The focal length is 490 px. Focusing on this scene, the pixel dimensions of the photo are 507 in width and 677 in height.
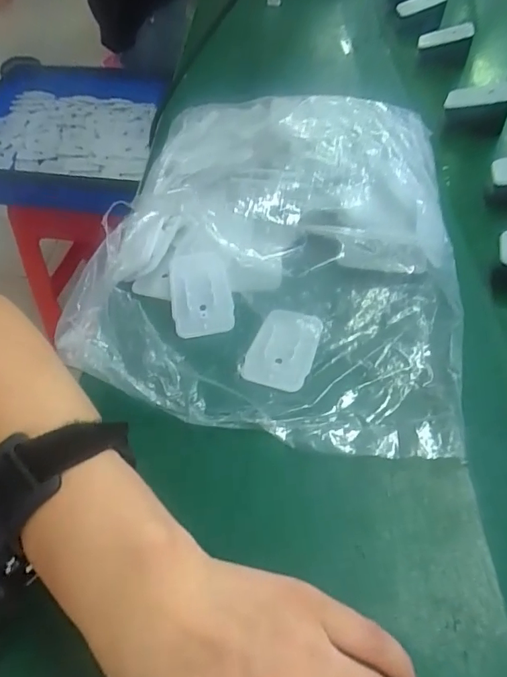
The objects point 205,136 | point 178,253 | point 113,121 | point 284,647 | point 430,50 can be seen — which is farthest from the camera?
point 113,121

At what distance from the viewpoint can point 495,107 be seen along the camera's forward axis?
0.499 m

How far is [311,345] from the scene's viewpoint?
0.340m

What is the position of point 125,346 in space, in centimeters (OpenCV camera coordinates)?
(-8.3, 0.5, 31.8)

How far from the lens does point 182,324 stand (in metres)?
0.361

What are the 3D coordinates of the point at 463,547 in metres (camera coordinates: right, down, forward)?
(0.109, 0.108, 0.255)

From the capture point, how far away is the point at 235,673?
17.3cm

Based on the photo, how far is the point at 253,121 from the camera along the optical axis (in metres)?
0.436

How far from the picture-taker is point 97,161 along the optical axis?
3.066ft

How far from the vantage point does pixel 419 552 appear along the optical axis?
25.7 centimetres

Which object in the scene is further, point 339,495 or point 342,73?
point 342,73

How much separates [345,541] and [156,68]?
1186 mm

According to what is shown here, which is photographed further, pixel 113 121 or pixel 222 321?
pixel 113 121

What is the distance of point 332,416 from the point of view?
0.307 meters

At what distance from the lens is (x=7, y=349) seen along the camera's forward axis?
0.819 feet

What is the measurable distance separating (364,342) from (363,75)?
0.519m

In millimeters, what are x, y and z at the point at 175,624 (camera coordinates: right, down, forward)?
(-29, 106, 183)

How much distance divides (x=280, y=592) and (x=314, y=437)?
114 mm

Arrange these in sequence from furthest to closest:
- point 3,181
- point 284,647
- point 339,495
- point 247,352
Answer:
1. point 3,181
2. point 247,352
3. point 339,495
4. point 284,647

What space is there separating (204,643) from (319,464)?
13.1cm

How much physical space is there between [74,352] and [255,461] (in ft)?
0.443

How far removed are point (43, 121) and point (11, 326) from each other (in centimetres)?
94.2

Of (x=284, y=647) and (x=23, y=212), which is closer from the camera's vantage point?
(x=284, y=647)
